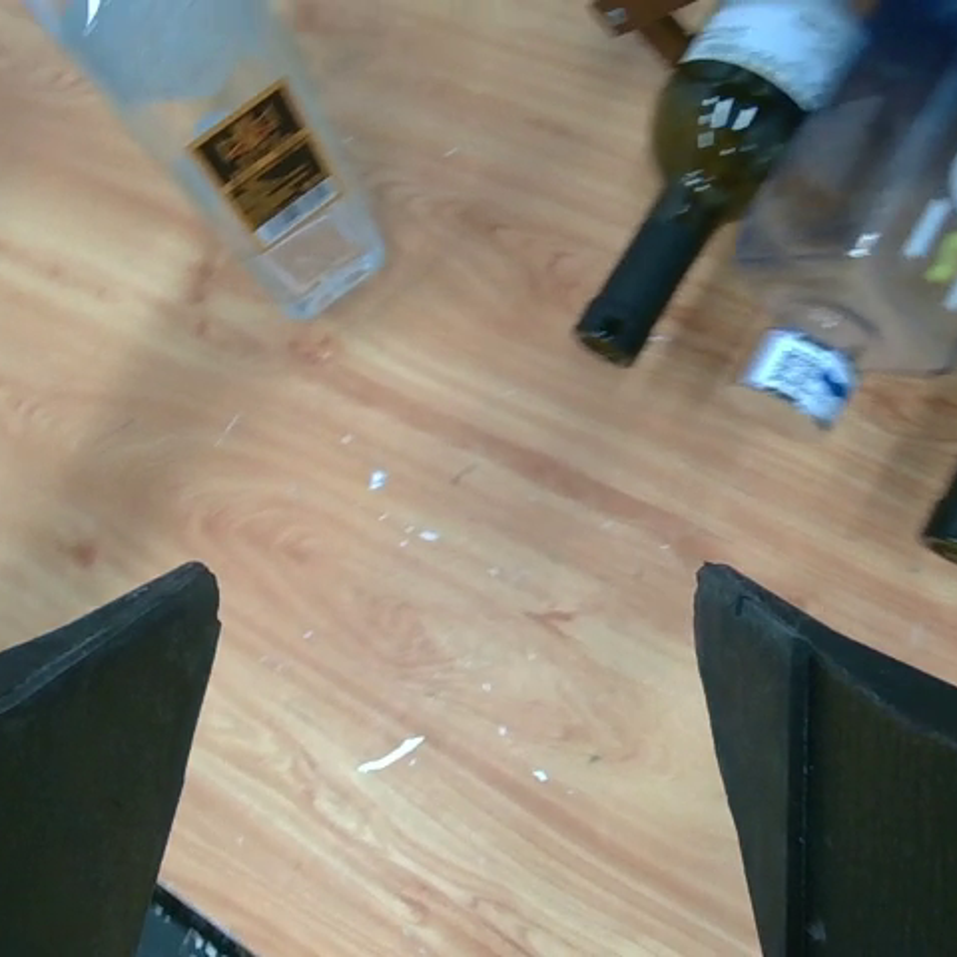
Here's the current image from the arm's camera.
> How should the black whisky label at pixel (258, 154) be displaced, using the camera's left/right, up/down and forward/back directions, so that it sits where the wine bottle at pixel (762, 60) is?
19.6 centimeters to the right / 3.3 centimeters up / 0.8 centimeters back
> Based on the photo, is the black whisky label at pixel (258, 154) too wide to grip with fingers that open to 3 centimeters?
yes
